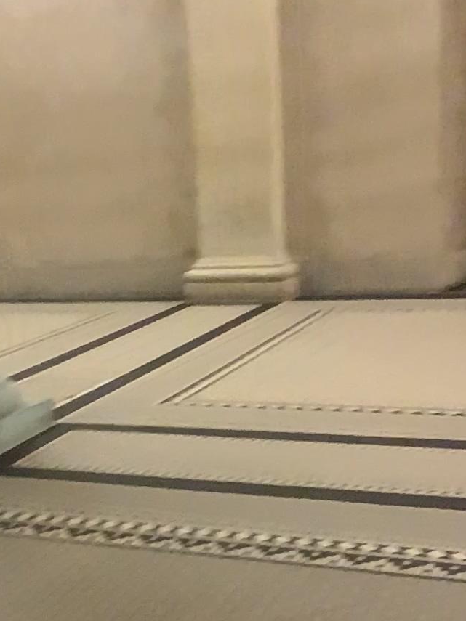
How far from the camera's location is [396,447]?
13.7 ft

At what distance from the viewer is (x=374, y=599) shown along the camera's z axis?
9.71 feet

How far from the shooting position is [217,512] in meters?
3.65

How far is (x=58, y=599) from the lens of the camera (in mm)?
3040

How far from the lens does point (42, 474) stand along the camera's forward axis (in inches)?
161
